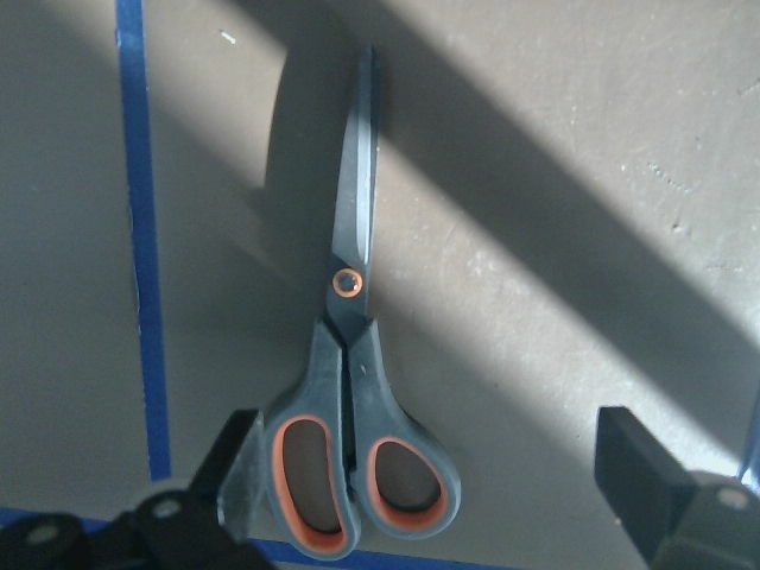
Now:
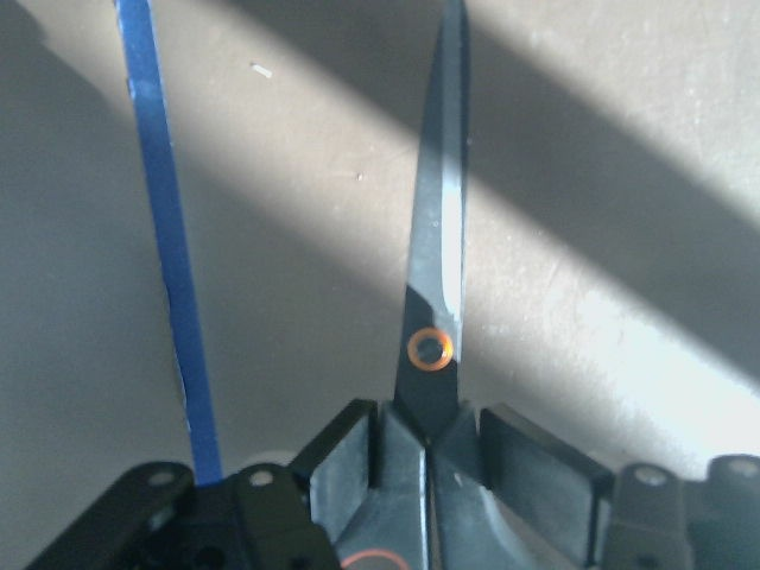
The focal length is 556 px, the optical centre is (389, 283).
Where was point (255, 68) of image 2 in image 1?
[223, 34]
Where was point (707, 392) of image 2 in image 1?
[563, 342]
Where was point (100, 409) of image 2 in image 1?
[65, 308]
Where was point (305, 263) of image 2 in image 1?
[250, 202]
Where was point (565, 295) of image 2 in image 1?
[458, 251]
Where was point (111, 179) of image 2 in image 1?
[93, 113]
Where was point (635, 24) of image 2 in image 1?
[531, 37]
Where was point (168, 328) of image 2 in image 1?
[129, 245]
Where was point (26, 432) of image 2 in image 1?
out of view
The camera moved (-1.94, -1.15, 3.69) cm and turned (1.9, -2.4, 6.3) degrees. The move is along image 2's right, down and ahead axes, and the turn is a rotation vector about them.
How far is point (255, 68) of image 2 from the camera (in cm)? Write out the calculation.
Match in image 1: (223, 34)
Lens distortion: small
Corrected for the turn = (223, 34) rotated by (-1.9, 2.4, -6.3) degrees = (226, 77)
Disparity in x = 226 - 255 = -29 px
Pixels from centre = 226 - 389 = -163 px
Depth = (focal length · move right - pixels from centre · move ahead) / disparity = (556 · (-1.94) - (-163) · 3.69) / (-29) = (-1078.64 - (-601.47)) / (-29) = -477.17 / (-29) = 16.5 cm
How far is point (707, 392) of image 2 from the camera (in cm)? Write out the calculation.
Match in image 1: (563, 342)
Lens distortion: small
Corrected for the turn = (563, 342) rotated by (-1.9, 2.4, -6.3) degrees = (596, 341)
Disparity in x = 596 - 707 = -111 px
Pixels from centre = 596 - 389 = 207 px
Depth = (focal length · move right - pixels from centre · move ahead) / disparity = (556 · (-1.94) - 207 · 3.69) / (-111) = (-1078.64 - 763.83) / (-111) = -1842.47 / (-111) = 16.6 cm
